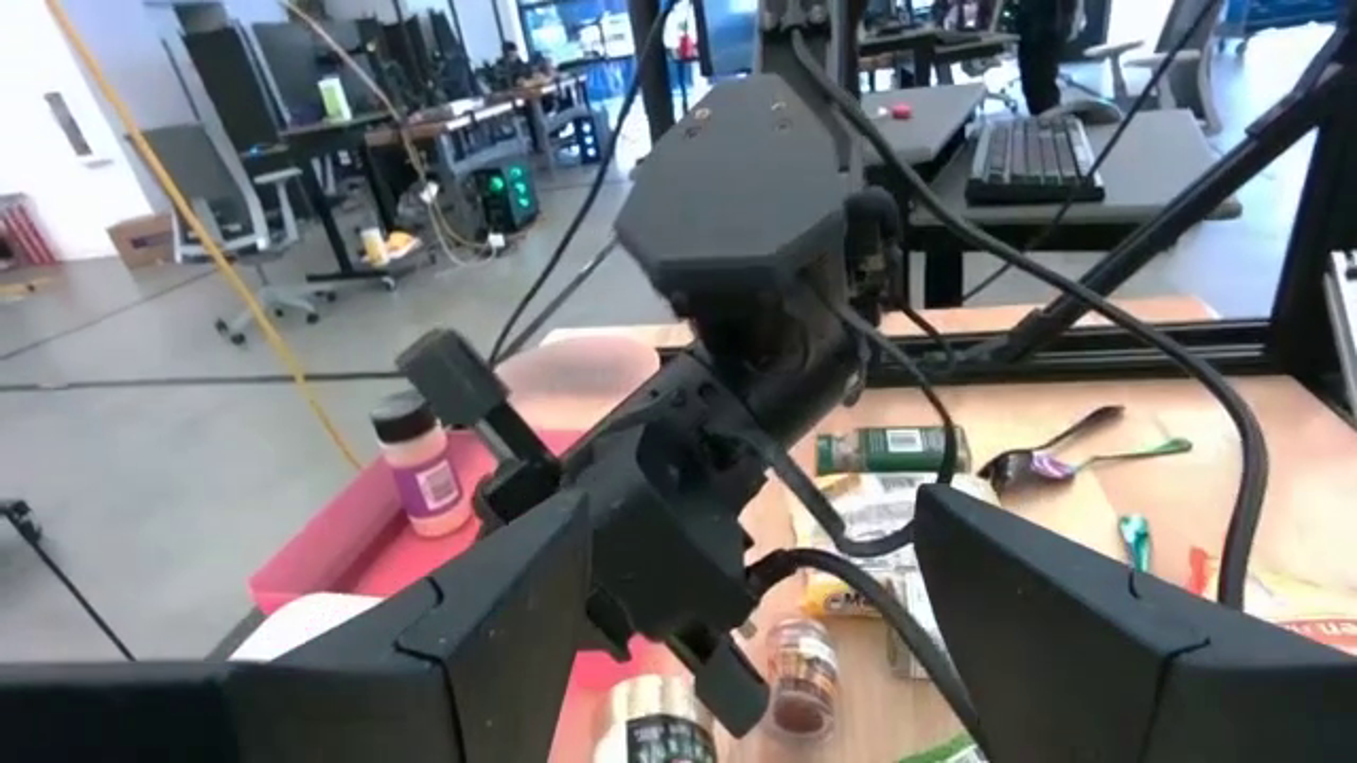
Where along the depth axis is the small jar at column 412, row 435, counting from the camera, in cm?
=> Around 50.8 cm
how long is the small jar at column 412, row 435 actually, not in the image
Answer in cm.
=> Around 11.6 cm
